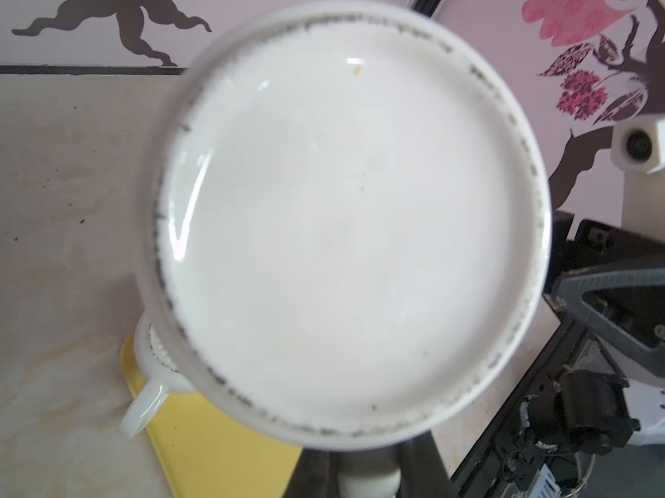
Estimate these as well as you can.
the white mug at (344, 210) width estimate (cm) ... 7.4
